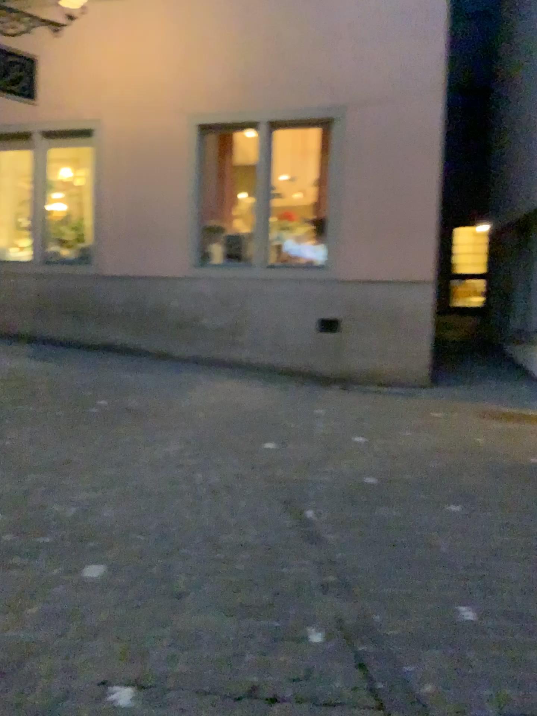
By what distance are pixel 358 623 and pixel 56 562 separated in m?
1.31

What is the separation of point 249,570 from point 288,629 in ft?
1.51

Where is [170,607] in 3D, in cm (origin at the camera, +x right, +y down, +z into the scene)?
(-38, 100, 232)

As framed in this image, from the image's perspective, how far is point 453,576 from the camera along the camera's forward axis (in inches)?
106

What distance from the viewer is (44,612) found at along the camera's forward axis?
223 cm

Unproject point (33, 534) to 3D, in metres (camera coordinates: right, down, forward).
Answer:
(-1.11, 0.87, 2.83)

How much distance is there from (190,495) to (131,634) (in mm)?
1352

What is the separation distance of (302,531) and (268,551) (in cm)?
30

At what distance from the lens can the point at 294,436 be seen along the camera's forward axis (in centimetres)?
488

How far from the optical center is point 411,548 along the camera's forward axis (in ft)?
9.73

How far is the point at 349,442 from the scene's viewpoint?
15.6 ft

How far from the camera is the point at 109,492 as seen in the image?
339 cm

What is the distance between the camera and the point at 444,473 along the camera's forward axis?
13.5 ft

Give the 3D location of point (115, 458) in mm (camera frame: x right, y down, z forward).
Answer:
(-1016, 722, 3977)

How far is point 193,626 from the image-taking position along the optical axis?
2205 millimetres

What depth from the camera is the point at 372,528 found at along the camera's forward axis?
3178 millimetres
